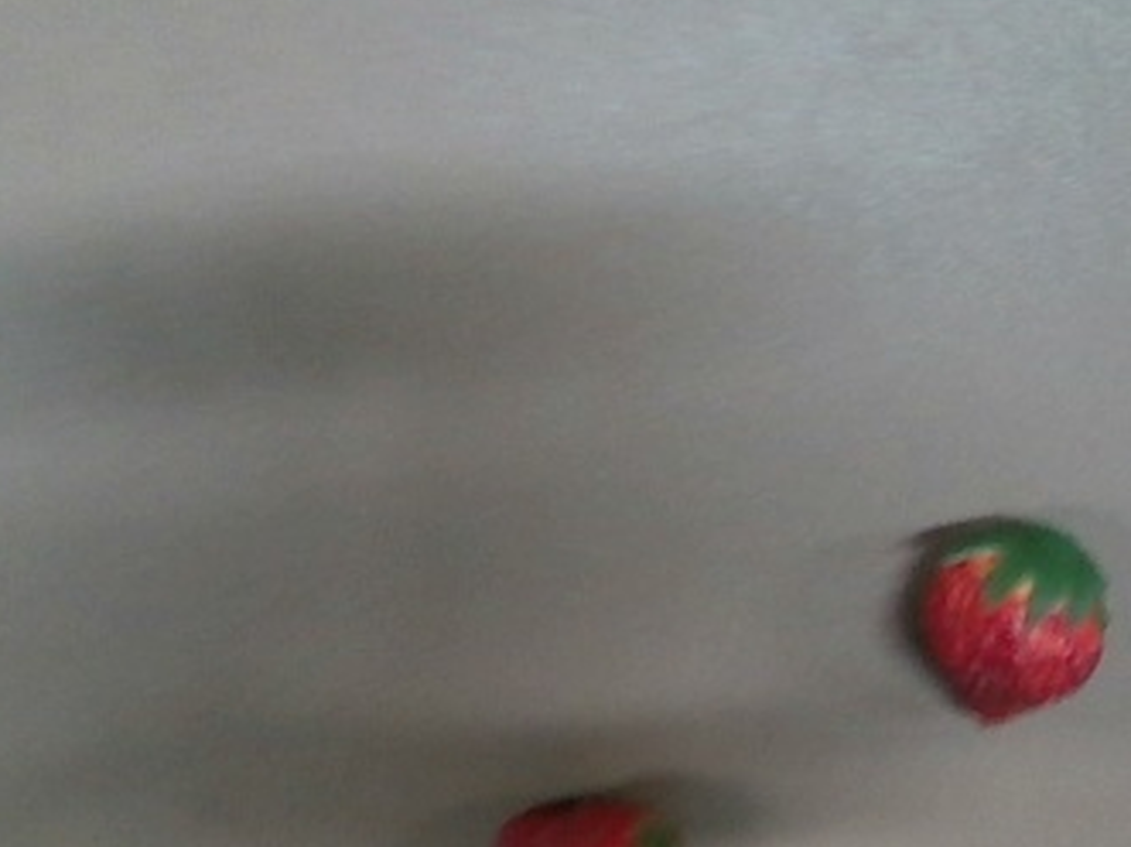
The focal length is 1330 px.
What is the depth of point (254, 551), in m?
0.25
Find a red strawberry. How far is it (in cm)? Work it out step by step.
Pixel: (1009, 599)
Endpoints: (978, 523), (1047, 701)
Size in pixels = √((1047 − 978)² + (701 − 523)²) = 191 px
Actual size ≈ 3.3 cm
Distance = focal length × actual size / size in pixels = 1330 × 3.3 / 191 = 23.0 cm
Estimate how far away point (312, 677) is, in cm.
25.6
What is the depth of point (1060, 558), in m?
0.23
